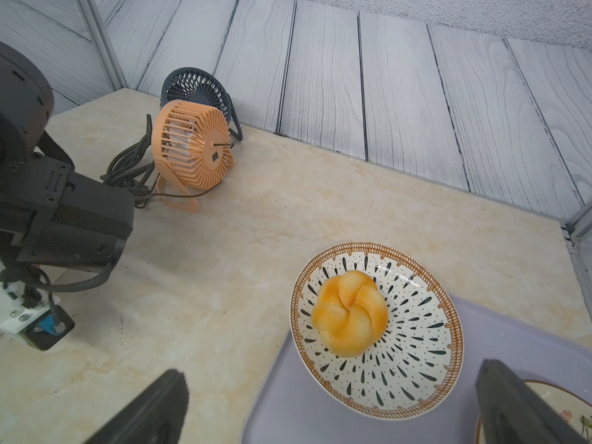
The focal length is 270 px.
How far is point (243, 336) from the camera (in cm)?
32.1
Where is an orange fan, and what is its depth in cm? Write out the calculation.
Location: (193, 157)
Endpoints: (152, 151), (231, 141)
Size in the image = sqrt((231 - 152)**2 + (151 - 141)**2) = 80 px
Real size ~ 12.6 cm
Distance from the camera = focal length * real size / size in the image = 270 * 12.6 / 80 = 42.5 cm
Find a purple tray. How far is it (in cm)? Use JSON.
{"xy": [292, 411], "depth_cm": 27.3}
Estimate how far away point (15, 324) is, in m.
0.237
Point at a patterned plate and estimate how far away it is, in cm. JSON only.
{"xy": [391, 382], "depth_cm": 28.6}
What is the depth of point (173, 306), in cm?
33.8
